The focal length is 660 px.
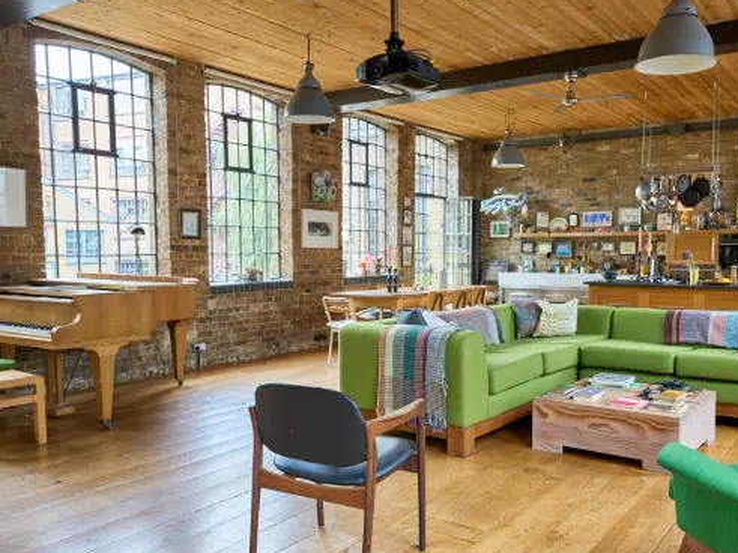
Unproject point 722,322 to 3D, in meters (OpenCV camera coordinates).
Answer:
(2.97, 0.38, 5.36)

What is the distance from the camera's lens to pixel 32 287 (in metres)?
5.64

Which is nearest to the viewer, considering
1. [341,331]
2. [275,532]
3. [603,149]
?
[275,532]

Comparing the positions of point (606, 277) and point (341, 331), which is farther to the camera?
point (606, 277)

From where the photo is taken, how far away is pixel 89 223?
22.9ft

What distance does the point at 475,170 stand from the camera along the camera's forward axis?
12314 mm

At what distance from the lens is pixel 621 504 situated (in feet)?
11.1

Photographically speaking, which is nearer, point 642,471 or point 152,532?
point 152,532

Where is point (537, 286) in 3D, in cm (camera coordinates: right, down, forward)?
(289, 17, 1123)

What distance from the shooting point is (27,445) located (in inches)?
183

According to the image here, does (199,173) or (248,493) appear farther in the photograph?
(199,173)

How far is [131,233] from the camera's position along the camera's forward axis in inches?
273

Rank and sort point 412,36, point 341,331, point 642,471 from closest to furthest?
point 642,471, point 341,331, point 412,36

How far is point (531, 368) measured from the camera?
4912 mm

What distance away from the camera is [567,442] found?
4235mm

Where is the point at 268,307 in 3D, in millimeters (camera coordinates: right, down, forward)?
(-1238, 388, 8377)

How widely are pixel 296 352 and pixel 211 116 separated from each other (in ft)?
10.0

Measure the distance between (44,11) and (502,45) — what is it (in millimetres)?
3981

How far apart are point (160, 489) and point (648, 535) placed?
8.51 feet

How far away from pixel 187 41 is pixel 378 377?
4030 mm

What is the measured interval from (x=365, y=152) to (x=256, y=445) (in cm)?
787

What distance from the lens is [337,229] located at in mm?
9287

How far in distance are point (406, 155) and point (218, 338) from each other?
4.49 m
